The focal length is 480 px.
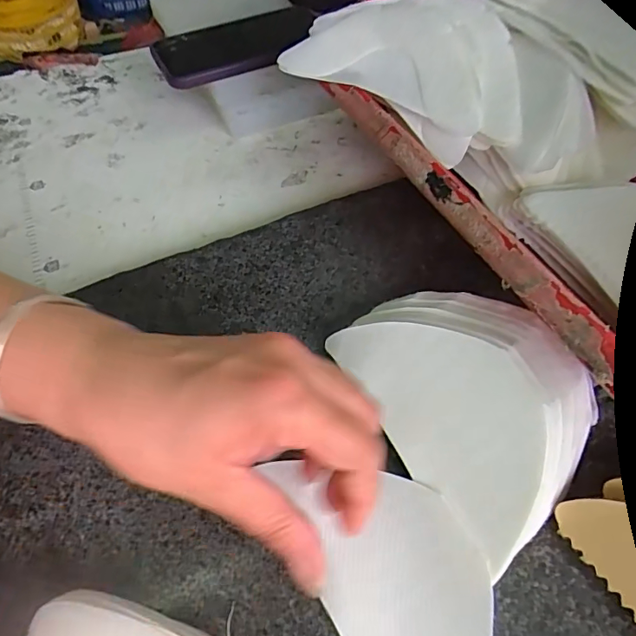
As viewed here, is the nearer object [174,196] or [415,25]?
[415,25]

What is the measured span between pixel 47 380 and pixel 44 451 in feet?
0.33

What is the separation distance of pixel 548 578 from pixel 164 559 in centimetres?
18.6

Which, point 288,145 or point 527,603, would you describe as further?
point 288,145

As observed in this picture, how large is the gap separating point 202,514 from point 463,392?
14.9cm

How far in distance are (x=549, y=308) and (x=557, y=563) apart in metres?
0.12

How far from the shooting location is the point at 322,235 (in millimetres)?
358

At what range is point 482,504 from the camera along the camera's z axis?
0.759 ft

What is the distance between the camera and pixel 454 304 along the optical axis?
0.968 feet

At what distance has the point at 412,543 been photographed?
0.765 feet

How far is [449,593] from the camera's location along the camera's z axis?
220 millimetres

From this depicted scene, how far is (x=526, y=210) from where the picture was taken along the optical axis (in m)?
0.32

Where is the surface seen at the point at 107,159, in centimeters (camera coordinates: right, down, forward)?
(-19.2, -14.4, 44.1)

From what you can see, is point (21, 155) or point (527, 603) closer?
point (527, 603)

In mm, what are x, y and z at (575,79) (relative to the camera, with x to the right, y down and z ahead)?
(181, -168, 340)

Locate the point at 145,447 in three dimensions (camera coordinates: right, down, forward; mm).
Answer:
(-65, 49, 182)

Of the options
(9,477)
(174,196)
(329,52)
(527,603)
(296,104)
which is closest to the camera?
(527,603)

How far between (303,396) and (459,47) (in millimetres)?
302

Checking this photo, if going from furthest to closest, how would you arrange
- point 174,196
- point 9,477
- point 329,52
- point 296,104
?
point 296,104 → point 174,196 → point 329,52 → point 9,477

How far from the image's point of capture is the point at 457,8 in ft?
1.16

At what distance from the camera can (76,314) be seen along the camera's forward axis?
0.715 ft

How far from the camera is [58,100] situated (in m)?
0.49

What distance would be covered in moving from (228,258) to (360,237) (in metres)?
0.10
